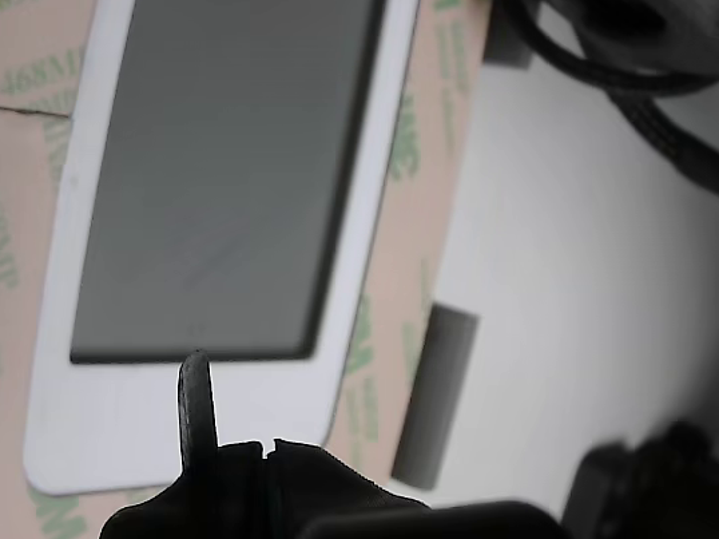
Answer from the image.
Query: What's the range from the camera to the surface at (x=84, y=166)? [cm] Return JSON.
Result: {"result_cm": 18.5}
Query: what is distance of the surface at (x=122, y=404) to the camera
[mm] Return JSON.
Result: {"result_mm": 201}
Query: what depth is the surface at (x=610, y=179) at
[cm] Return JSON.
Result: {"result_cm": 34.2}
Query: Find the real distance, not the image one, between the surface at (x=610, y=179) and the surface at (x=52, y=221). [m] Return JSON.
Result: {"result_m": 0.228}
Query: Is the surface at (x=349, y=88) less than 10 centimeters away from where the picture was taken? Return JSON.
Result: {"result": false}
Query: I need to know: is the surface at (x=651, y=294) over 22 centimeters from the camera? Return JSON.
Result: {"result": true}
